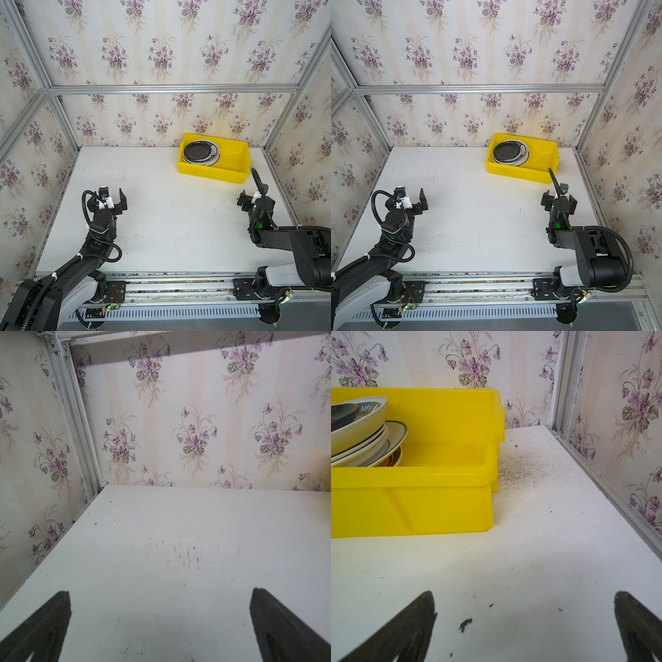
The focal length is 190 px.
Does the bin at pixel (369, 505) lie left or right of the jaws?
left
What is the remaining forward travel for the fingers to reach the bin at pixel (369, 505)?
10.1 cm
